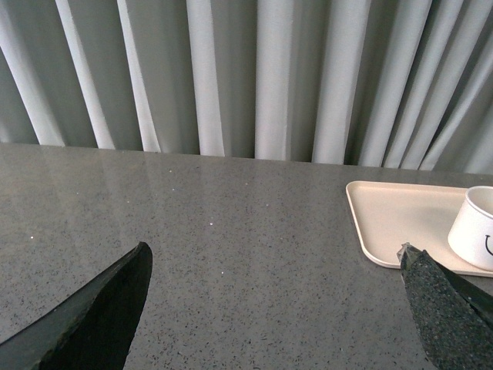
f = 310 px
1. Looking at the image, is the mug situated on the gripper's left or right?
Looks like right.
2. Depth to the mug, please. Report lengths in millimetres. A rough figure will do.
Somewhere near 394 mm.
